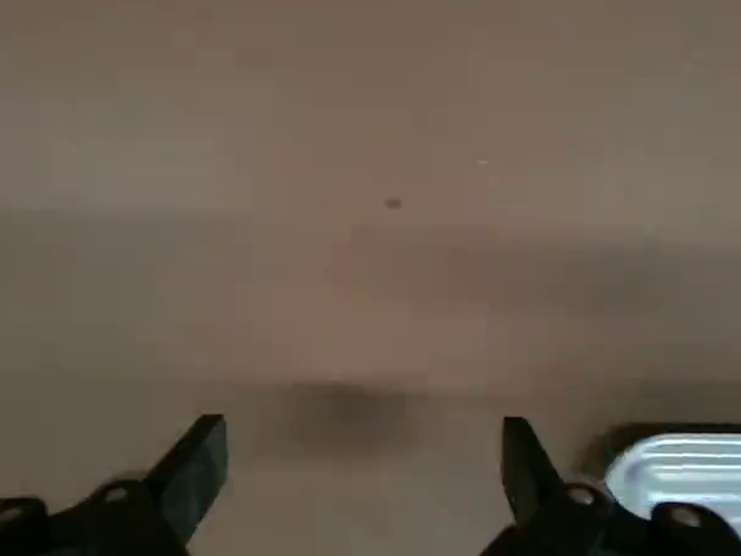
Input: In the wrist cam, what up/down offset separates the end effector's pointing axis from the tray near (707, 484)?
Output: Moving 1.9 inches down aligns it.
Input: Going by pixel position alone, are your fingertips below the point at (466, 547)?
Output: No.
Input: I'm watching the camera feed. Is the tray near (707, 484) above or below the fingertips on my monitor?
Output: In the picture, the tray near (707, 484) is below the fingertips.
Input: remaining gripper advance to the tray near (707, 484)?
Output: Around 1.8 inches to go.
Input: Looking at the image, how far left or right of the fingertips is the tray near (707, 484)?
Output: 5.7 inches to the right to line up with the tray near (707, 484).
